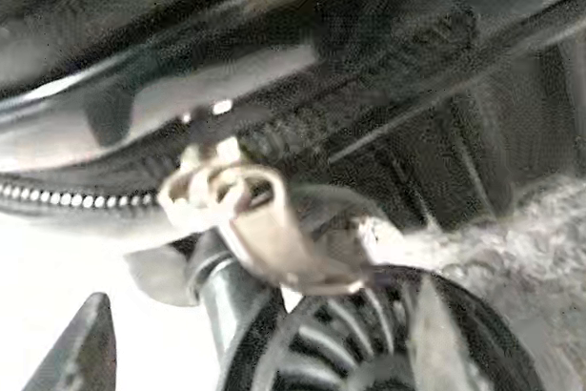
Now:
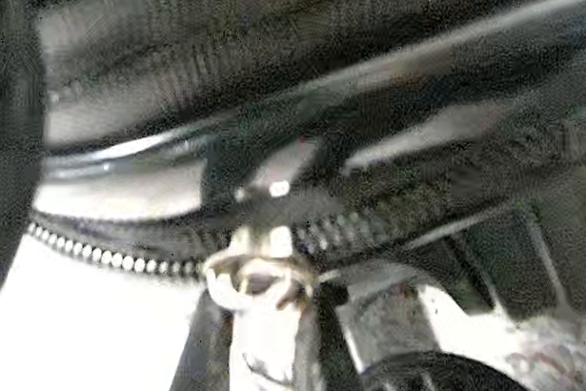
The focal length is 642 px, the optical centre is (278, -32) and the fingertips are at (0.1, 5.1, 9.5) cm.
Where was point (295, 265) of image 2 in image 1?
[245, 166]
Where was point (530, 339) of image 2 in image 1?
[462, 249]
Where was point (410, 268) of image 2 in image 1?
[346, 191]
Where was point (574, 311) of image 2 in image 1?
[498, 216]
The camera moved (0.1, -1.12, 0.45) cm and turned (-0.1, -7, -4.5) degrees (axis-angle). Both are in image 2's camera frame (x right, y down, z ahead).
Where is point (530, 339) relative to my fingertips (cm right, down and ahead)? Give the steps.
Match in image 1: (462, 249)
Lens distortion: small
Corrected for the turn = (462, 249) rotated by (0.1, 7, 4.5) degrees = (526, 277)
Parallax in y = 277 - 339 = -62 px
Pixels from centre = 277 - (-32) = 309 px
Depth = (focal length × move down - pixels from centre × move ahead) / parallax = (642 × (-1.12) - 309 × 0.45) / (-62) = (-719.04 - 139.05) / (-62) = -858.09 / (-62) = 13.8 cm
Right of the camera ≈ 5.4 cm
Down from the camera ≈ 7.5 cm
From the fingertips = (right, down, depth) - fingertips = (5.4, 7.5, 13.8) - (0.1, 5.1, 9.5) = (5.3, 2.4, 4.3) cm
Between the fingers? no
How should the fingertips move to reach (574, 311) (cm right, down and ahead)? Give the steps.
Match in image 1: (498, 216)
Lens distortion: small, but non-square pixels can throw off triangulation
Depth by eye ≈ 14.4 cm
Right of the camera ≈ 6.6 cm
Down from the camera ≈ 7.2 cm
From the fingertips = (right, down, depth) - fingertips = (6.6, 7.2, 14.4) - (0.1, 5.1, 9.5) = (6.5, 2.1, 4.9) cm
Between the fingers? no
